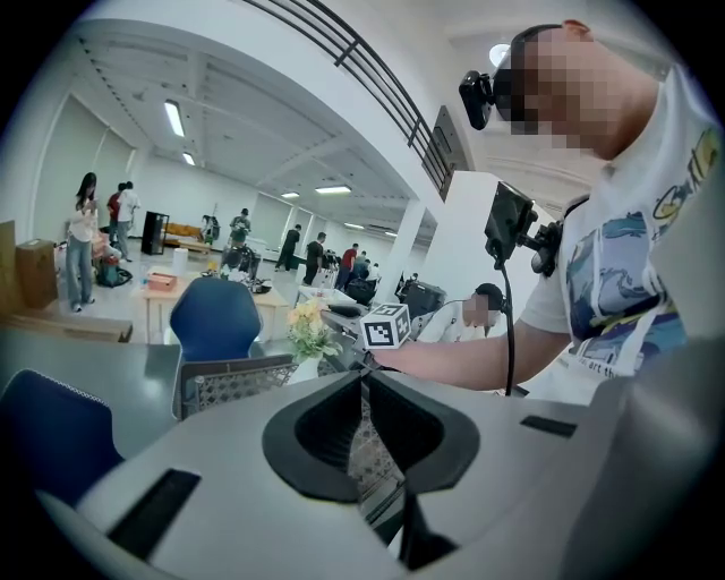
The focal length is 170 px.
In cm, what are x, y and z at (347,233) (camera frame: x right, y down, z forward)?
(-59.2, -191.3, 576.1)

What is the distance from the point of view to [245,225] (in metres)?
3.783

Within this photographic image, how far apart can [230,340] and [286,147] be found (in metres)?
3.394

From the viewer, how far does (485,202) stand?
2.669 m

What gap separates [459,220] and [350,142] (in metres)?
2.455

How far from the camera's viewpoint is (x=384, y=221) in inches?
194.24

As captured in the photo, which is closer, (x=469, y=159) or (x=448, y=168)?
(x=448, y=168)

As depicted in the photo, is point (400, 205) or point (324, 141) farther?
point (400, 205)

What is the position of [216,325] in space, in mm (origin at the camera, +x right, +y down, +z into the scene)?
(-723, 181, 680)

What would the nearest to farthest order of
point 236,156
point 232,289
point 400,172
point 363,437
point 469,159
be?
point 363,437 → point 232,289 → point 400,172 → point 236,156 → point 469,159

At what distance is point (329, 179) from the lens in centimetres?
353.4

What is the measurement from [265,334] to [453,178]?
4.355 meters

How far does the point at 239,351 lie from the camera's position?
757 millimetres

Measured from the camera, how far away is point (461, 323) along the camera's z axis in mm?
1065

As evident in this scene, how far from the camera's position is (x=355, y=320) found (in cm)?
37.4

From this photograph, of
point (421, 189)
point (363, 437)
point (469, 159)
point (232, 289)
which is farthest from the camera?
point (469, 159)

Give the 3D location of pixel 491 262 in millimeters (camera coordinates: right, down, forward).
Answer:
(2269, -479, 2643)

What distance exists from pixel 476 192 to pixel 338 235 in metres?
4.463

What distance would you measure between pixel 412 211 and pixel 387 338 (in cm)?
287.4

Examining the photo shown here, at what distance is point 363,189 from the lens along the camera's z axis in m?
3.611

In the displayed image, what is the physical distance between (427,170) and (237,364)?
377.7cm

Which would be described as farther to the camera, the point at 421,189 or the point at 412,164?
the point at 421,189

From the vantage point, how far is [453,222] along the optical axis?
3.092 meters
